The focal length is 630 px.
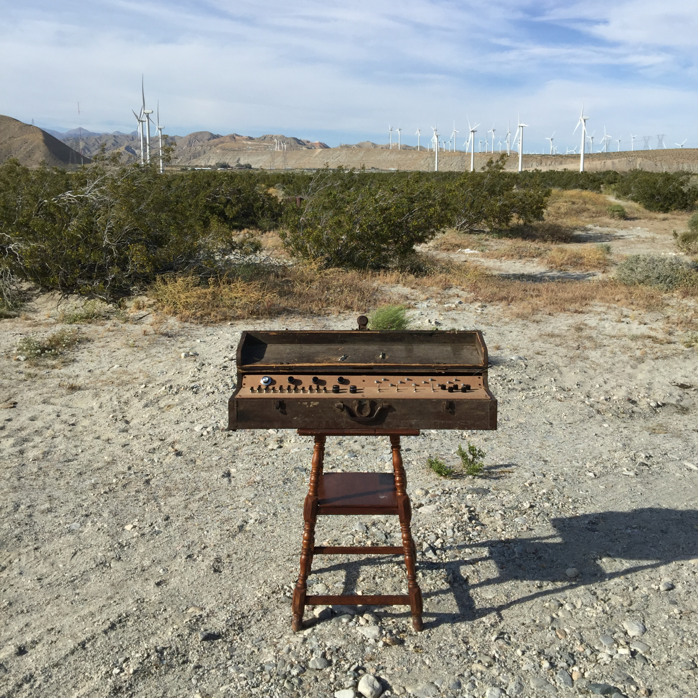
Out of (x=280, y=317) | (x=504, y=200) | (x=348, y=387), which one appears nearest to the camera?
(x=348, y=387)

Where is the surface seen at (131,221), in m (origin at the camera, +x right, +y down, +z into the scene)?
(-3.62, -2.12, 10.55)

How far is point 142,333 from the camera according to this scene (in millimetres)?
8805

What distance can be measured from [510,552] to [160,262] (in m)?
8.90

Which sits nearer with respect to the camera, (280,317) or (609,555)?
(609,555)

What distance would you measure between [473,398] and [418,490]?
7.11 ft

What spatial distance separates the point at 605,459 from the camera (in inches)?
209

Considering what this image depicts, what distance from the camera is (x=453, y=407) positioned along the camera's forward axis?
2607 millimetres

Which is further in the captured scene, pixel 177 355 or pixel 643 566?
pixel 177 355

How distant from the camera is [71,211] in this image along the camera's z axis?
10.8m

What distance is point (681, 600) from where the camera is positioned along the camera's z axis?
3297 mm

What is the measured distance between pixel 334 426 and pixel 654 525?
2.64m

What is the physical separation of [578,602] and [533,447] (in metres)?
2.36

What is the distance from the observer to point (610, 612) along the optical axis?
321 cm

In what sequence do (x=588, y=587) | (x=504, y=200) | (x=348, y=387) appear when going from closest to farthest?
(x=348, y=387), (x=588, y=587), (x=504, y=200)

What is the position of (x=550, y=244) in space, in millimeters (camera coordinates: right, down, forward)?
(6230, -3220, 19562)

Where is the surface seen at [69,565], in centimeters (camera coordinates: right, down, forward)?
(-163, 126, 368)

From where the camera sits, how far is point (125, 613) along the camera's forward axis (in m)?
3.19

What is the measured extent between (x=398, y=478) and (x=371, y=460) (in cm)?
213

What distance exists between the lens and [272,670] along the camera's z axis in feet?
9.22

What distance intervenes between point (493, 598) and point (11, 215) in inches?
411

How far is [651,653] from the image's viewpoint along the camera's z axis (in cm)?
291

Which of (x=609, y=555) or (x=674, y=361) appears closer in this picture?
(x=609, y=555)
